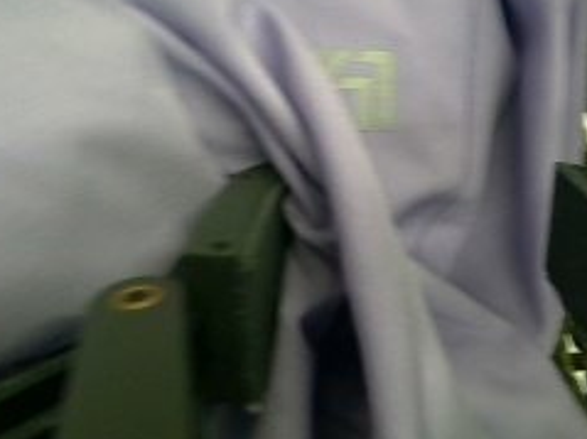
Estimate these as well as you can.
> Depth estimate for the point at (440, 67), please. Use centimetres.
approx. 12.0cm
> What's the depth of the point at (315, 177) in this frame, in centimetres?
approx. 9.6cm
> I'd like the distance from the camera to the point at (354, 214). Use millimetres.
approx. 88mm
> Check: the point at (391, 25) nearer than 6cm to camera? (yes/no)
no
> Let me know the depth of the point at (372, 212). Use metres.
approx. 0.088m
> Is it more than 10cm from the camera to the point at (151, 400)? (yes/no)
no
